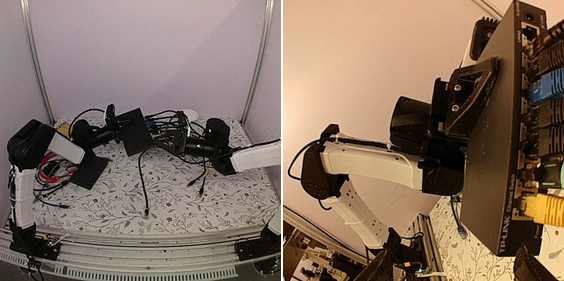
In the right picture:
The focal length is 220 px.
The green collar @ [563, 175] is how far from the camera?
=> The green collar @ [563, 175] sits 78 millimeters from the camera.
Do you need to move left to be aligned with the blue plug @ [553, 86]? Return a boolean.
=> False
Along the gripper's pointing direction, how far is the fingertip plane from the blue plug @ [553, 86]?
=> In the pointing direction, the distance still to close between the jaws and the blue plug @ [553, 86] is 33 millimeters.
